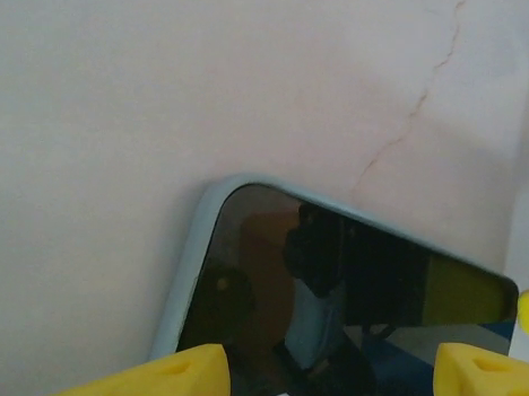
would 2 cm of forward travel leave the gripper short of the phone seen at 329,306

yes

